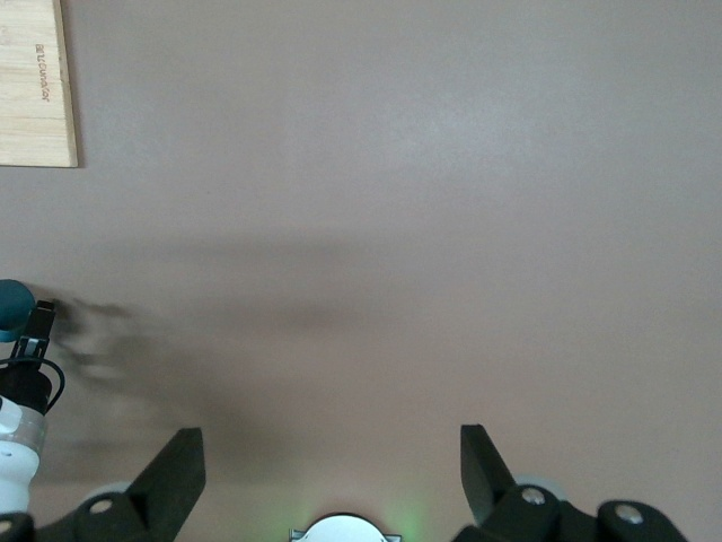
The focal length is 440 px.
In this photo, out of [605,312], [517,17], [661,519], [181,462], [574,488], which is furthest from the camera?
[574,488]

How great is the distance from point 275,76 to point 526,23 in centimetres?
33.3

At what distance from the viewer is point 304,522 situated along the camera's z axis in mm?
726

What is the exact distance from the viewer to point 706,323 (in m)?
0.632

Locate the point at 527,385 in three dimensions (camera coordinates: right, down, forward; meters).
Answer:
(0.249, 0.171, 0.662)

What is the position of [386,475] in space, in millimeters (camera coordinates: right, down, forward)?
(36, 328, 702)

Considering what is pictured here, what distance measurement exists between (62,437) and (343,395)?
468 mm

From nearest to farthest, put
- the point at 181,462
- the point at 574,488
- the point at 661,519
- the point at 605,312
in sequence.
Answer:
1. the point at 661,519
2. the point at 181,462
3. the point at 605,312
4. the point at 574,488

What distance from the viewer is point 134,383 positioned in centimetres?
68.1

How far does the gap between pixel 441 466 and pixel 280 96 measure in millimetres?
607

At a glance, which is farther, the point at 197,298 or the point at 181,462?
the point at 197,298

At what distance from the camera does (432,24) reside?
561 mm

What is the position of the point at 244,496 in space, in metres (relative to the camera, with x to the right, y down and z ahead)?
(-0.198, 0.370, 0.719)

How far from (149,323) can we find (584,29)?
73.1cm

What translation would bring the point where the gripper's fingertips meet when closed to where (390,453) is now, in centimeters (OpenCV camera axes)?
(5.4, 22.8, 53.0)

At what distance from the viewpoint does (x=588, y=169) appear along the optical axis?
593 mm

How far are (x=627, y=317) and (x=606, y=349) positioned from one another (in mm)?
56

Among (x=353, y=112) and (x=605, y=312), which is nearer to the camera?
(x=353, y=112)

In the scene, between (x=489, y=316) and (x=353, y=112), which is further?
(x=489, y=316)

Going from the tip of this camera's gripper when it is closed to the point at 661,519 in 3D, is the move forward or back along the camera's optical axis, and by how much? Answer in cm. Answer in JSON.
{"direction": "back", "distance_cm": 6.9}

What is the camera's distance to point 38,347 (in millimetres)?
554

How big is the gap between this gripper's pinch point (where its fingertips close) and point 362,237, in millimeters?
472

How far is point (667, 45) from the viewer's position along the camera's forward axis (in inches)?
21.96

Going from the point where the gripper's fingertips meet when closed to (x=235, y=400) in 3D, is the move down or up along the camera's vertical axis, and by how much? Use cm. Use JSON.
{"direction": "down", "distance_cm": 14.0}

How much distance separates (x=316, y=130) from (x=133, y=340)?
1.381 ft

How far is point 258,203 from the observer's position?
0.617m

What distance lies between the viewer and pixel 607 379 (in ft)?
2.151
